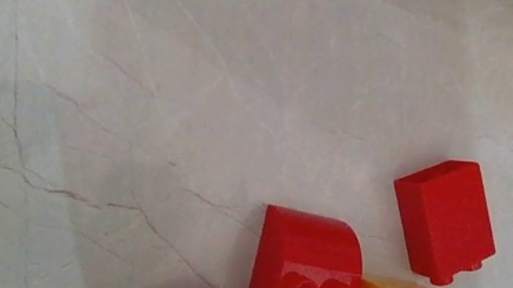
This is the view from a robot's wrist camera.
Prompt: In terms of the image's left and right, which way does the curved-top red brick at 299,281 go to reach the small red block at 444,219?
Response: right

Prompt: Compared with the small red block at 444,219, is the curved-top red brick at 299,281 down or up in the picture?
Response: down

Prompt: Would the gripper, opening to 1.6 cm, be too small for the small red block at 444,219? Return a boolean.
Response: true

